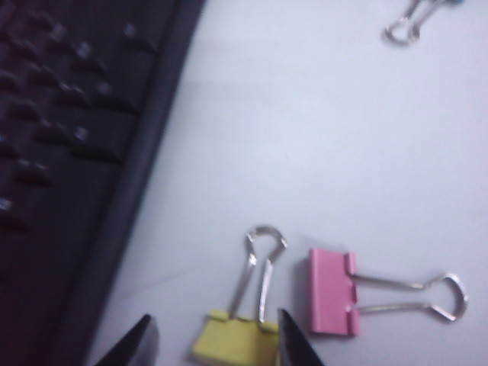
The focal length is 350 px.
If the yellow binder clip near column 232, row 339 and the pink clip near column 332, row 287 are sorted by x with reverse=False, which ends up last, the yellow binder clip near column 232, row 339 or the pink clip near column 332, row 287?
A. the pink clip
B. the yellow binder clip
A.
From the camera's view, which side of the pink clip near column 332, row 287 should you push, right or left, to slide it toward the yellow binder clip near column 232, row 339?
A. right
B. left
A.
